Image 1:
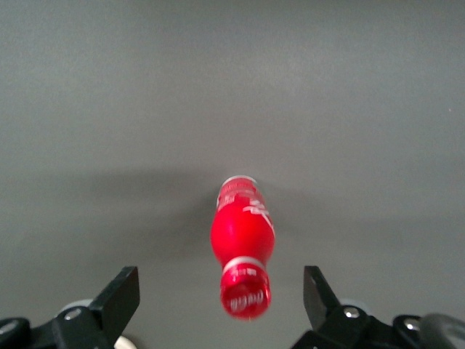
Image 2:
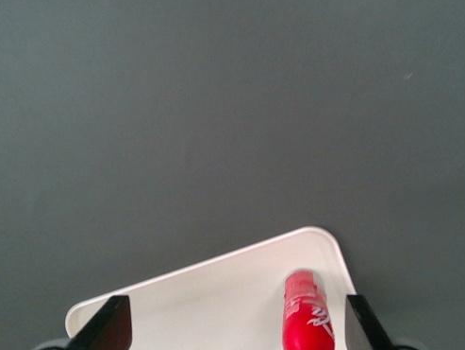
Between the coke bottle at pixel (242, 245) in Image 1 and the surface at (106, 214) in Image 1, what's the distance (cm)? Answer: 21.2 centimetres
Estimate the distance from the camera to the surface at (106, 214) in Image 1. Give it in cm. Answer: 31.9 centimetres
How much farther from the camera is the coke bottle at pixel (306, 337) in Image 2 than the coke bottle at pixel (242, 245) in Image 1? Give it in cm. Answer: 10.4 centimetres
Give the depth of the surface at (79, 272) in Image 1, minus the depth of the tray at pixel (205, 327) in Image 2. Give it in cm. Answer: -12.1 centimetres
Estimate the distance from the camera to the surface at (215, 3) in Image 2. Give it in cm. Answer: 37.7 centimetres
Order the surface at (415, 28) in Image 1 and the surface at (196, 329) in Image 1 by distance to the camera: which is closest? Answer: the surface at (415, 28) in Image 1
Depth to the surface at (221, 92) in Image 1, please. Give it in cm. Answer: 29.2 centimetres
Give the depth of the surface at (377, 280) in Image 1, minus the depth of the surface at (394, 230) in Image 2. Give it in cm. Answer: -6.2 centimetres
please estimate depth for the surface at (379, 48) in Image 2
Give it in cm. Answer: 36.7 centimetres
